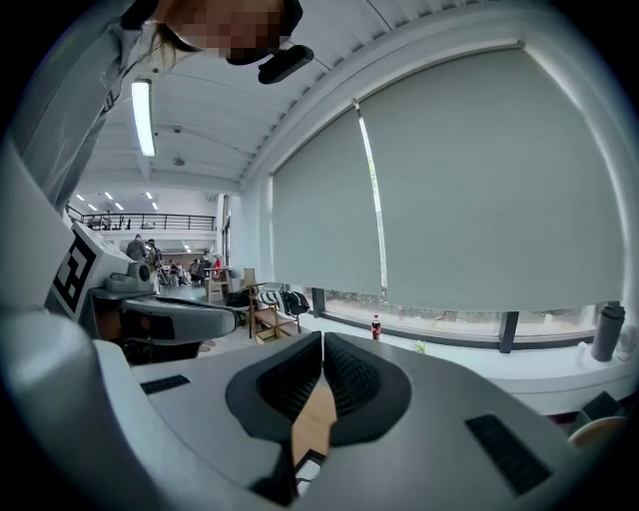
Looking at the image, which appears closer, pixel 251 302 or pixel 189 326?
pixel 189 326

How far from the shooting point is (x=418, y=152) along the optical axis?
844 mm

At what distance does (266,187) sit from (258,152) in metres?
0.655

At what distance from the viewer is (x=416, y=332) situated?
0.987 m

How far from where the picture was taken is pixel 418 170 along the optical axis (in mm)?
867

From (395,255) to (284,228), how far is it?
160.7 cm

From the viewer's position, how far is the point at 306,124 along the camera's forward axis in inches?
59.54

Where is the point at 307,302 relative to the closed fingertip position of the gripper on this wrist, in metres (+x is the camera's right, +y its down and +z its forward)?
(-0.143, 0.413, 1.401)

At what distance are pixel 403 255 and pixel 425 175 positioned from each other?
1.930 ft

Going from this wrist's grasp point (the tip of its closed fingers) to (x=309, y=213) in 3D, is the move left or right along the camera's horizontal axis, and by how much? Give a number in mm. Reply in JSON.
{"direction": "left", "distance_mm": 142}

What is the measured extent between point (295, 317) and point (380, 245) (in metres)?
1.178

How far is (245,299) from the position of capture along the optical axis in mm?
2166

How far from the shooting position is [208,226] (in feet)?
20.801

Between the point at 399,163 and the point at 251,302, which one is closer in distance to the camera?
the point at 399,163

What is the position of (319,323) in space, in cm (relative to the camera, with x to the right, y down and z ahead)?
(-2.9, 71.9, 155.7)

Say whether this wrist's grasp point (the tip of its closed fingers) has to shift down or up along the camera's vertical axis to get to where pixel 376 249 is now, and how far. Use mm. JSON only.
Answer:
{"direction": "up", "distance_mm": 119}

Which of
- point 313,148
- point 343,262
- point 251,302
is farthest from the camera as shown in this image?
point 251,302

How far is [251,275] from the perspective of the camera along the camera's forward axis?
2657 millimetres

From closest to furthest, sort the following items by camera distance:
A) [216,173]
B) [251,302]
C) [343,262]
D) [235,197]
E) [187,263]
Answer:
[343,262], [251,302], [216,173], [235,197], [187,263]

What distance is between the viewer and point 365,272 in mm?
1214

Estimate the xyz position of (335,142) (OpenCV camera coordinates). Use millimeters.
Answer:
(153, -1242, 1392)

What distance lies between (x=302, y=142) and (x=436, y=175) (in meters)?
1.733

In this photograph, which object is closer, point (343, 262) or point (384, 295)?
point (384, 295)

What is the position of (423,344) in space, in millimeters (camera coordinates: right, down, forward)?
(700, 600, 835)

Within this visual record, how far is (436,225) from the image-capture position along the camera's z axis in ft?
2.695

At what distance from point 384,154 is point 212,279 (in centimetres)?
392.1

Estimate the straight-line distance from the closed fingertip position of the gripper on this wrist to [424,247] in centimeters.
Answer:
104.5
